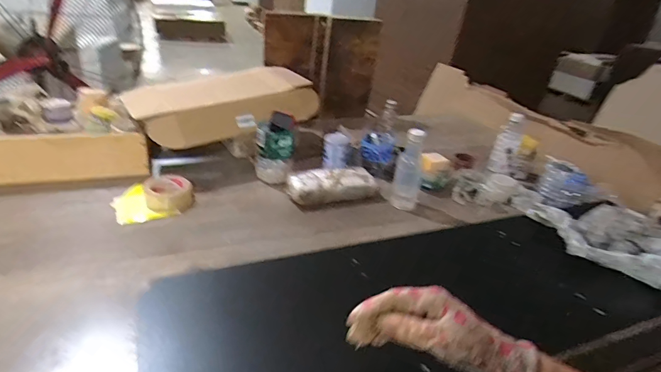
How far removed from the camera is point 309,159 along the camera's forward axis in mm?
1363

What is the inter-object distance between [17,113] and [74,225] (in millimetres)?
444

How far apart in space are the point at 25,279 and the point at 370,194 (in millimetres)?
776

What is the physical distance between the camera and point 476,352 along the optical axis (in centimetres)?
35.5

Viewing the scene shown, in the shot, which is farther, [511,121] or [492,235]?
[511,121]

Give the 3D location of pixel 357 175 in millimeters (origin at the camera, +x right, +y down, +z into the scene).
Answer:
(78, -29, 1114)

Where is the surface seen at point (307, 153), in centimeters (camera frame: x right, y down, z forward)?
(-7.9, -11.3, 134.8)

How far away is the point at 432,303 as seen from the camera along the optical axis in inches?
14.80

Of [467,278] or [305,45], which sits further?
[305,45]

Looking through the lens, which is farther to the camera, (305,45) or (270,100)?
(305,45)

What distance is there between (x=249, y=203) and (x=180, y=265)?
0.942 feet

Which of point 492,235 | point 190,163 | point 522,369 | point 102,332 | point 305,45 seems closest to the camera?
point 522,369

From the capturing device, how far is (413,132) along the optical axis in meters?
1.010

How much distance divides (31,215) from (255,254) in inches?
19.85

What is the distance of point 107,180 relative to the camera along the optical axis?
1087mm

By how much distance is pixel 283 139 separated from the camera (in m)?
1.068

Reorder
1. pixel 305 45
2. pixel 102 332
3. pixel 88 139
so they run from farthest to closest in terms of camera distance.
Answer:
pixel 305 45 → pixel 88 139 → pixel 102 332

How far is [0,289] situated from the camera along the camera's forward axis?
26.25 inches

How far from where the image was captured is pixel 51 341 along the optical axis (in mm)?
606

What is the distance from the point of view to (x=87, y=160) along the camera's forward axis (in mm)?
1033

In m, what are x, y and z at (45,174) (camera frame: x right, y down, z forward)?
(-0.733, -0.030, 1.008)

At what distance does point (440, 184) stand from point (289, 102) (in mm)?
524

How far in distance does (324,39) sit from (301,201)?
2.532 feet
